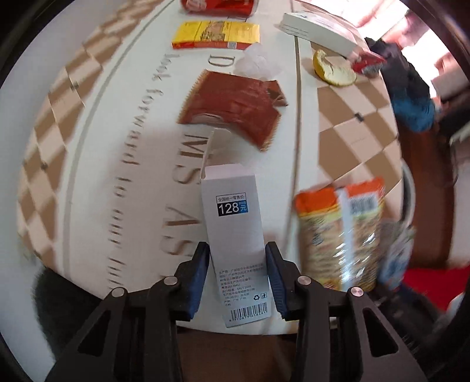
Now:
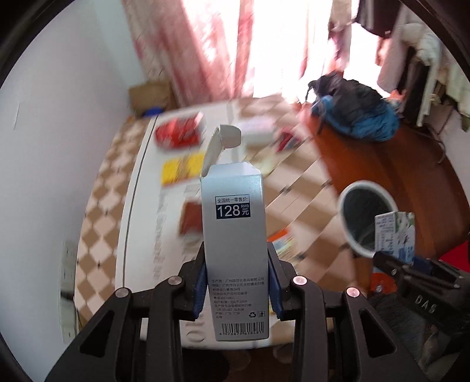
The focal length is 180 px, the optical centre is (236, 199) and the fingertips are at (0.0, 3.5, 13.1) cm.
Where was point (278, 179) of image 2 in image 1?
[351, 101]
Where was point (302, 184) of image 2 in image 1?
[375, 121]
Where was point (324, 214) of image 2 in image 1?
[392, 173]
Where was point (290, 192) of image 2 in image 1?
[362, 124]
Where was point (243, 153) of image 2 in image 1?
[309, 47]
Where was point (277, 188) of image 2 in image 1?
[351, 109]
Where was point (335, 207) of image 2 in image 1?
[400, 172]
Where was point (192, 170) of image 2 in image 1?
[228, 37]
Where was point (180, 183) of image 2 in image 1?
[203, 47]
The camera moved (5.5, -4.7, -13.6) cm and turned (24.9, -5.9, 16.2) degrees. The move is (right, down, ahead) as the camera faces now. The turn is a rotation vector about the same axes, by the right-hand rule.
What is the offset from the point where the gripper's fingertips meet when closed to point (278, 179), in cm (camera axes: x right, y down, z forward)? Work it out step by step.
In image 1: (351, 101)
Lens distortion: too large to triangulate
Depth by eye ≈ 32.8 cm
Right of the camera ≈ 7.9 cm
Down from the camera ≈ -3.6 cm
From the fingertips = (right, down, depth) - fingertips = (7.9, -3.6, 32.8) - (0.0, 3.5, 13.1) = (7.9, -7.1, 19.7) cm
Would closing now pinch that exact spot? no
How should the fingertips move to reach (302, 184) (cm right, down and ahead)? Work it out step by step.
In image 1: (375, 121)
Lens distortion: too large to triangulate
Depth by eye ≈ 31.8 cm
Right of the camera ≈ 12.3 cm
Down from the camera ≈ -2.8 cm
From the fingertips = (right, down, depth) - fingertips = (12.3, -2.8, 31.8) - (0.0, 3.5, 13.1) = (12.3, -6.3, 18.7) cm
Would closing now pinch that exact spot? no
